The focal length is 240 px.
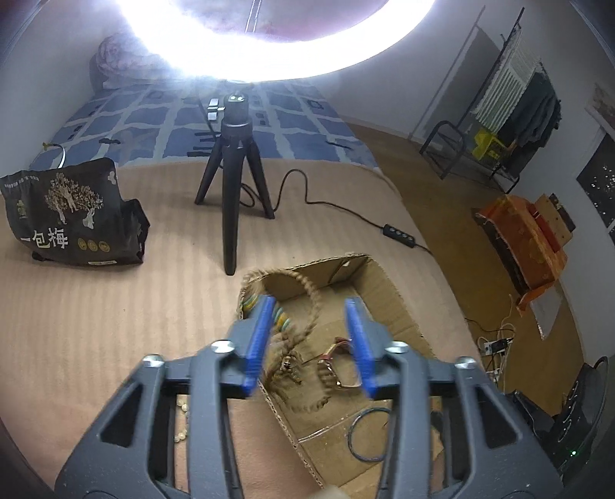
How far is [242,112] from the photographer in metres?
0.192

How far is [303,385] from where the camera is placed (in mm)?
220

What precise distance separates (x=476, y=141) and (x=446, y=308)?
1899mm

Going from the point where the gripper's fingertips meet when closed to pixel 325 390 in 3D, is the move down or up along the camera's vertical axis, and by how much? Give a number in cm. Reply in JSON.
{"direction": "down", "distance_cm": 12.8}

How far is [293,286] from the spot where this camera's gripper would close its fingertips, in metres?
0.129

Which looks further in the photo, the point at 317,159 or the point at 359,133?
the point at 359,133

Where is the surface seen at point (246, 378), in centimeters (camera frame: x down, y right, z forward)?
(4.5, -2.1, 6.7)

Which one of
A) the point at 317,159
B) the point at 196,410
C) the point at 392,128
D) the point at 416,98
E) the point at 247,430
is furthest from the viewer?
the point at 392,128

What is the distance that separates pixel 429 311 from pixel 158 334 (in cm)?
38.4

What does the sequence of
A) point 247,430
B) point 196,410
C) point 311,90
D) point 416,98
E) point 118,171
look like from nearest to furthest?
point 196,410, point 247,430, point 118,171, point 311,90, point 416,98

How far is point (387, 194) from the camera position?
503mm

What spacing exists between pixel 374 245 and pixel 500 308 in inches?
42.50

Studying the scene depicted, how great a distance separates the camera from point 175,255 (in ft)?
0.892

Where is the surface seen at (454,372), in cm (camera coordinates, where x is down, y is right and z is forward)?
(4.7, 5.2, 6.3)

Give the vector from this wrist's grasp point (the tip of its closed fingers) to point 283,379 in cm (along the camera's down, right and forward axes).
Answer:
(10.9, -2.6, 8.7)

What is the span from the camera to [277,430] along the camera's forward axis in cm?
18.5

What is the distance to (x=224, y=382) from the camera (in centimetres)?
6.4

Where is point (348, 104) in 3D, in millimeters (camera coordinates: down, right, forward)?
(-988, 287, 1478)

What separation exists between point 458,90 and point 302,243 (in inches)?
84.66

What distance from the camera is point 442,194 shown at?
1.358m

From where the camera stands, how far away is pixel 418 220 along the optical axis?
1.081m

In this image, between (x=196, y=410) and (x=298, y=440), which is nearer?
(x=196, y=410)

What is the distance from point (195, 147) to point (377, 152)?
1.262 meters

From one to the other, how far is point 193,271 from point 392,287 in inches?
9.49

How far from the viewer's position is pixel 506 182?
2.166 meters

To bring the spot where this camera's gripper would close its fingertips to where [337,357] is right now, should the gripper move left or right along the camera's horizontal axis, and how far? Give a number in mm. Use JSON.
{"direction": "right", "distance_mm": 34}
